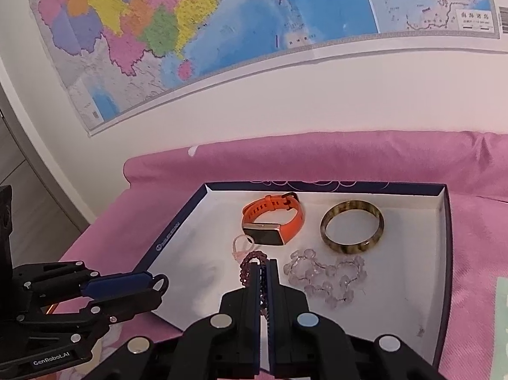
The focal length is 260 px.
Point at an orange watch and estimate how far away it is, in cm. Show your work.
Position in the image: (264, 234)
Edge pixels: (241, 224), (303, 216)
Size in the image = sqrt((303 - 241)**2 + (224 - 216)**2) = 63 px
Real size ~ 6.3 cm
Distance = focal length * real size / size in the image = 260 * 6.3 / 63 = 26.0 cm
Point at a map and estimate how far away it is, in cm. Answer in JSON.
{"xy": [148, 2], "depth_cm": 27.8}
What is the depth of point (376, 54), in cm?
22.2
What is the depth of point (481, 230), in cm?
17.2
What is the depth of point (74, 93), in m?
0.546
